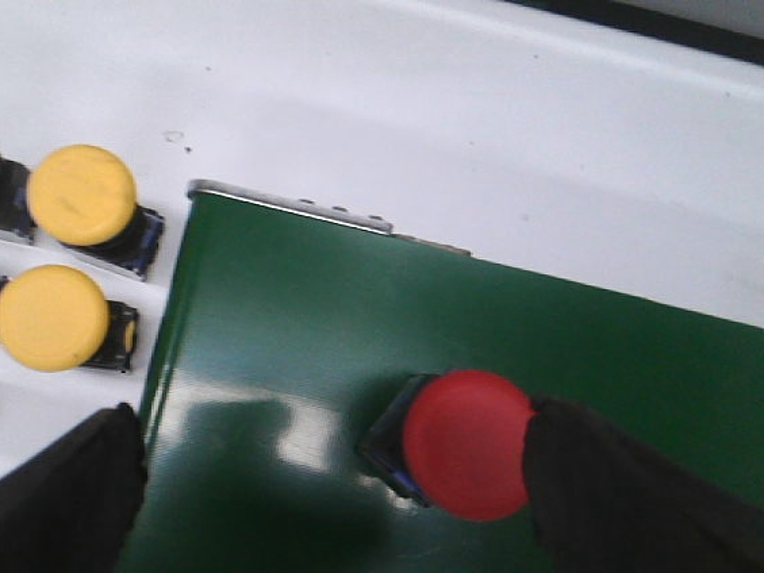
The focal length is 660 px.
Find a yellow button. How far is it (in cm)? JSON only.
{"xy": [80, 188], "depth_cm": 24.2}
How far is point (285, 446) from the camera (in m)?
0.241
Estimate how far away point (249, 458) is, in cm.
23.9
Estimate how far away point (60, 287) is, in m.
0.235
